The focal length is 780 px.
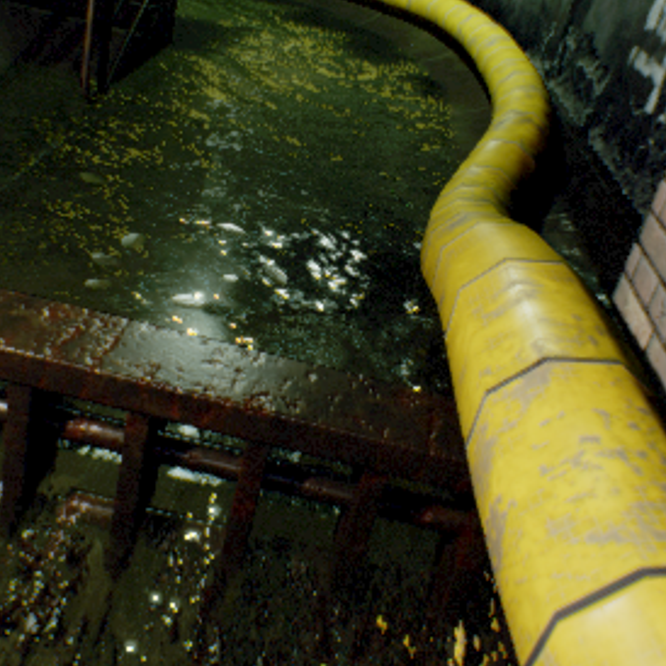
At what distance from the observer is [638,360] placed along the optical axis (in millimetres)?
1797

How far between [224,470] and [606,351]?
1026 millimetres

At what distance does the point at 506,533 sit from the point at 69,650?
128 cm

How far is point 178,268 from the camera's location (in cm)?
382

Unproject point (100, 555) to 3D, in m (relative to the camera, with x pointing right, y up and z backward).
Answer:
(-0.68, -0.63, -2.39)

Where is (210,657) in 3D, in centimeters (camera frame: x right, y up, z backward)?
(-33, -84, -221)

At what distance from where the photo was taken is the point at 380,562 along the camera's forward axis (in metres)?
2.33

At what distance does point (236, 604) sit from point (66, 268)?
74.4 inches

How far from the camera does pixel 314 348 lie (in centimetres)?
329

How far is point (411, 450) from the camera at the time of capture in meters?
1.93

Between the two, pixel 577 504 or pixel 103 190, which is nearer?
pixel 577 504

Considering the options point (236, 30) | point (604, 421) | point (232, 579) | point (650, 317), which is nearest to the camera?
point (604, 421)

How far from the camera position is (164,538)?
227 cm

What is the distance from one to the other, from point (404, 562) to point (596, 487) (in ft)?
3.88

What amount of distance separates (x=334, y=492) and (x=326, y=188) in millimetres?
3281

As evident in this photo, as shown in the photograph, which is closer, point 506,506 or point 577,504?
point 577,504

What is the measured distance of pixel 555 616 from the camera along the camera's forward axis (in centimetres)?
125

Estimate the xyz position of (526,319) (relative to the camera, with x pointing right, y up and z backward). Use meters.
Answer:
(0.43, 0.04, -1.77)

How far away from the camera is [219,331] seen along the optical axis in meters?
3.46

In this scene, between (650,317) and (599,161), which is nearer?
(650,317)

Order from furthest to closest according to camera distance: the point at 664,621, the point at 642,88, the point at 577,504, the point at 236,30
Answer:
the point at 236,30 > the point at 642,88 > the point at 577,504 > the point at 664,621

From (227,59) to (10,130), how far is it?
3363 millimetres

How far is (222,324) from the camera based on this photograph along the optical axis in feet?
11.5
